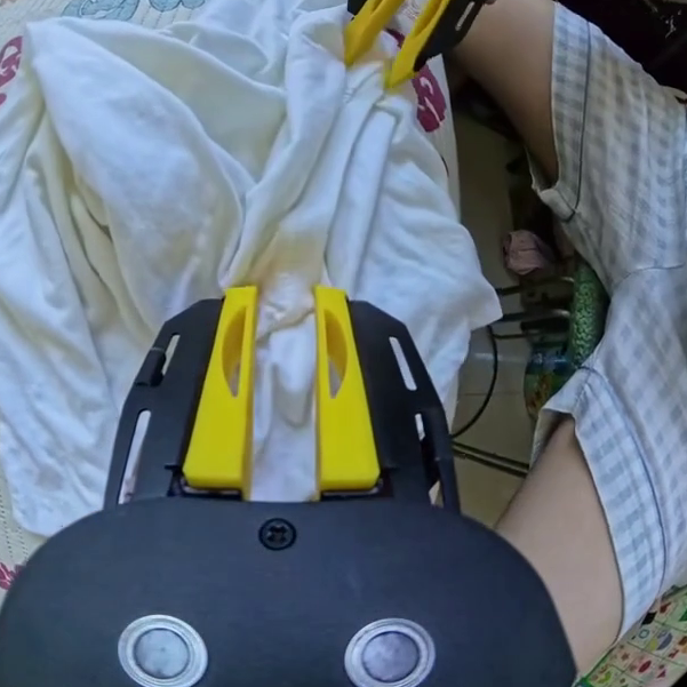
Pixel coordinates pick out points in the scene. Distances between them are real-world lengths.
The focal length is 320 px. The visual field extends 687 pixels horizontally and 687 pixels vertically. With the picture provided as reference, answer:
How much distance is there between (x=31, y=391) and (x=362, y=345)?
0.719 feet

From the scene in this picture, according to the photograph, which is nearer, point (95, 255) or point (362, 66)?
point (95, 255)

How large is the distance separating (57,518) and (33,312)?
15.1cm

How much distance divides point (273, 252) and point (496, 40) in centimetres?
41.7

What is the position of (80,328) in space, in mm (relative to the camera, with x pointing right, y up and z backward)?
(-166, 2, -160)

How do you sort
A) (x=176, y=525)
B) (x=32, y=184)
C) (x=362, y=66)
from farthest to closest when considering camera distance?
(x=362, y=66) → (x=32, y=184) → (x=176, y=525)

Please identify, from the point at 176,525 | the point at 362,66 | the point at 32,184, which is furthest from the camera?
the point at 362,66

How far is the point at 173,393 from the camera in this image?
75 mm

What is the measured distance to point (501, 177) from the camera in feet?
3.377

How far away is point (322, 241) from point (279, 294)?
0.042m

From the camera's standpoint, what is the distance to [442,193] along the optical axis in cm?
23.9

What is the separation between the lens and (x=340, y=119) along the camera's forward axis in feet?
0.636

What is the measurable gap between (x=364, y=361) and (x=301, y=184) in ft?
0.442

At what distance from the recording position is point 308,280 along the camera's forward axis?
0.192 m

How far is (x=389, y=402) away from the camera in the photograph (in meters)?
0.084

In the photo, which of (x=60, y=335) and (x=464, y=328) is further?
(x=464, y=328)

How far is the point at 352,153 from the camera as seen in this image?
0.200 m

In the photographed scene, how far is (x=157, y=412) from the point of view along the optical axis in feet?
0.232

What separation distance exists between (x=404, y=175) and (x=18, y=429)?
341 mm

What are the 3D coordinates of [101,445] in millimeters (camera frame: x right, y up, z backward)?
(-150, -73, -165)

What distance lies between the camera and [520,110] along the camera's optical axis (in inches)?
12.47

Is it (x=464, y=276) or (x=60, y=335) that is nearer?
(x=60, y=335)

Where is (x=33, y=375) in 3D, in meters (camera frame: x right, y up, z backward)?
(-0.201, -0.033, -0.149)
